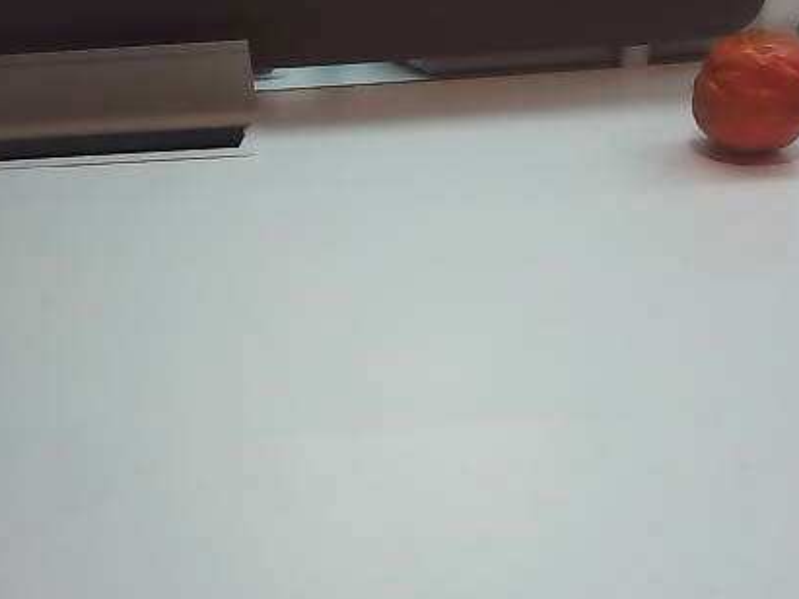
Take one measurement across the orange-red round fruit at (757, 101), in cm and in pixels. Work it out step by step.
Actual span ≈ 7.4 cm
Opposite edges: (757, 30), (757, 150)
Span in the image = 150 - 30 = 120 px
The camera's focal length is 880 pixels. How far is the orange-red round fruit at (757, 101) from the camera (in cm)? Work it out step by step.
Depth = focal length · actual span / span in the image = 880 · 7.4 / 120 = 54.3 cm
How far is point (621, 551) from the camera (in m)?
0.30
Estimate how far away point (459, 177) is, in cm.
58.4
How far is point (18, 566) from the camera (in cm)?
31.1
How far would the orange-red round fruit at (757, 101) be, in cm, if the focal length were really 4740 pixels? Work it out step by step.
Depth = focal length · actual span / span in the image = 4740 · 7.4 / 120 = 292.3 cm
